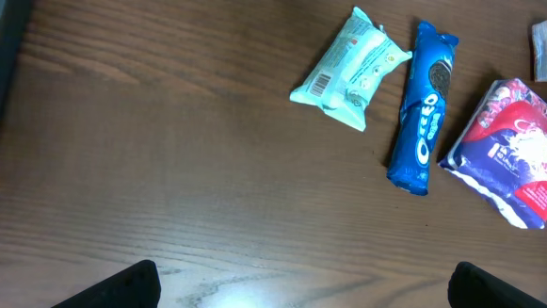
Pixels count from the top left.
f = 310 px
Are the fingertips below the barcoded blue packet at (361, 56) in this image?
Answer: yes
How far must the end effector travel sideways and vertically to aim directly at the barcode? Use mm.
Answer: 22mm right, then 19mm up
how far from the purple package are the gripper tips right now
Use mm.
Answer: around 327mm
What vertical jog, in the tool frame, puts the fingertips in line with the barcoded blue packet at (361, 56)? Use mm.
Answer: 39mm up
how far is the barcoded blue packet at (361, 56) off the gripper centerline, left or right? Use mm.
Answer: 61mm right
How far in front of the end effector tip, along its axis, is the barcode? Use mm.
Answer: around 248mm
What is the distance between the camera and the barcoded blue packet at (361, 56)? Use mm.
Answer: around 313mm
